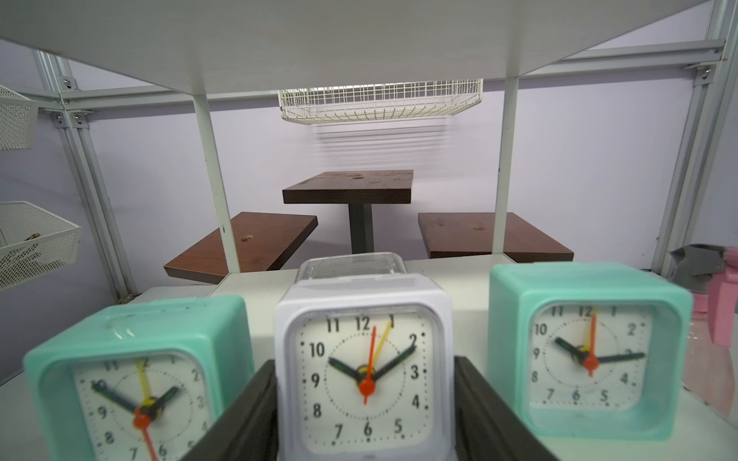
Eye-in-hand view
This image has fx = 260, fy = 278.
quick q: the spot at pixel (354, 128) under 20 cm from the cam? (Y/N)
N.
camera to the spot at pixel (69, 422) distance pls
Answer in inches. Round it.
4 in.
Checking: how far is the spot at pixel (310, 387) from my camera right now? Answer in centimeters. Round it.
7 cm.
